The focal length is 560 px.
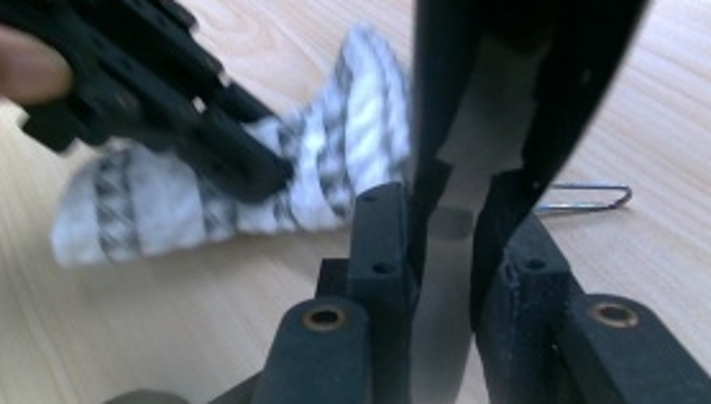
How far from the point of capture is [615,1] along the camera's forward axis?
0.04 meters

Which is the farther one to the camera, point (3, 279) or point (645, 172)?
point (3, 279)

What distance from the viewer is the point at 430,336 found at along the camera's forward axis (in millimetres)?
92

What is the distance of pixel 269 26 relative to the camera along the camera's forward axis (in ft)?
1.10

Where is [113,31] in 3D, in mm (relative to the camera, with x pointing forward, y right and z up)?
(196, -83, 59)

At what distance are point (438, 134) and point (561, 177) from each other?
182mm

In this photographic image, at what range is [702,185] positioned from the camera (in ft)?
0.68

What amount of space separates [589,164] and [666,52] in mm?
78

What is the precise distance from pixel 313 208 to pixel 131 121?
68 mm

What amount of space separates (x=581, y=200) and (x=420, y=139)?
17.6 cm

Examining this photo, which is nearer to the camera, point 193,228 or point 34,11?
point 34,11

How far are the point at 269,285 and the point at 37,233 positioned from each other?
0.13m

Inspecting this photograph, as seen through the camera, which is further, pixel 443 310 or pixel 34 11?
pixel 34 11

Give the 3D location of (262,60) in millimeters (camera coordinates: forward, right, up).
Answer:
(316, -52, 80)

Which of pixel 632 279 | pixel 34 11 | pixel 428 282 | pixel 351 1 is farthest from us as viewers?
pixel 351 1

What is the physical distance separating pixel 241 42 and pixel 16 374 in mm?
205

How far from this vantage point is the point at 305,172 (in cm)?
20.7

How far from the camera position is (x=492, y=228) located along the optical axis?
7.3cm

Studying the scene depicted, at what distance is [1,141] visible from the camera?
1.076 feet

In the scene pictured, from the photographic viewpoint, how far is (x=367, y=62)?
0.654 ft

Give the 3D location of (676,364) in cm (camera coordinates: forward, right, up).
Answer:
(6.1, 3.6, -1.8)

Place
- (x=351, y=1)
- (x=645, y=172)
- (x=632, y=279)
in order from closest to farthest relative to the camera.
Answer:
(x=632, y=279)
(x=645, y=172)
(x=351, y=1)

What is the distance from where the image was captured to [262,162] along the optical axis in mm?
199
